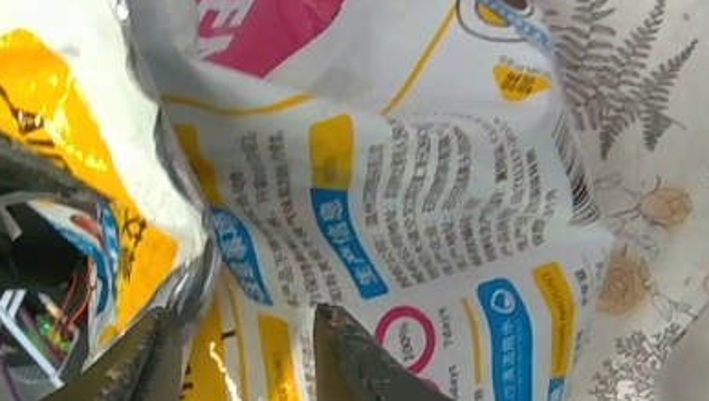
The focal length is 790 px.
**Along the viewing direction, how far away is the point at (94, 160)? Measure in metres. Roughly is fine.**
about 0.15 m

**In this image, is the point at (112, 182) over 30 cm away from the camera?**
no

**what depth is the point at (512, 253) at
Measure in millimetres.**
about 226 mm

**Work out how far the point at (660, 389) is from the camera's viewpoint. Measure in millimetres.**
about 351 mm

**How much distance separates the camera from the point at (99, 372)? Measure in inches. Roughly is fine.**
about 4 in

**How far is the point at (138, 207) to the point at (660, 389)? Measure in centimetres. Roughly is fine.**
about 27 cm

